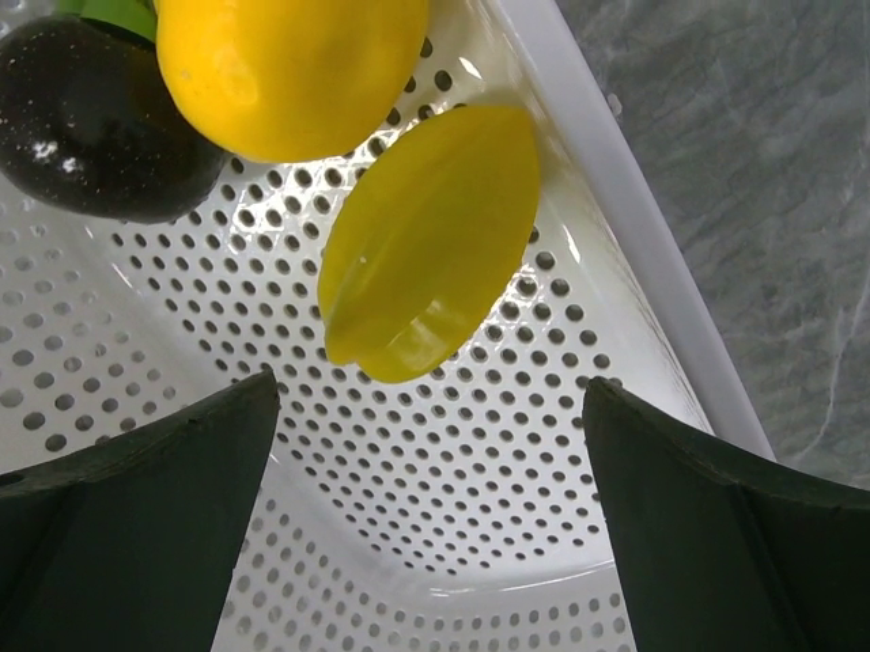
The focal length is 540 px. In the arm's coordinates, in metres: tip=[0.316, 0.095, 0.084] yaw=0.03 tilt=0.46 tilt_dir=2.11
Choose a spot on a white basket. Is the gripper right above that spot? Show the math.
White basket: at (427, 515)
Where the gripper would land: (443, 355)
Error right in the image ≈ -0.022 m
Error up in the image ≈ -0.124 m
Image right, in the arm's axes = (cos(yaw), sin(yaw)) = (cos(0.03), sin(0.03)) = (1.000, 0.030)
Image up, in the arm's axes = (-sin(yaw), cos(yaw)) = (-0.030, 1.000)
Move = error right × image right + error up × image up = -0.022 × (1.000, 0.030) + (-0.124) × (-0.030, 1.000) = (-0.018, -0.125) m
New position = tip + move = (0.316, 0.095) + (-0.018, -0.125) = (0.298, -0.030) m
Length of the move = √((-0.018)² + (-0.125)²) = 0.126 m
Lined up (within 0.02 m)? 0.126 ≥ 0.02, so no
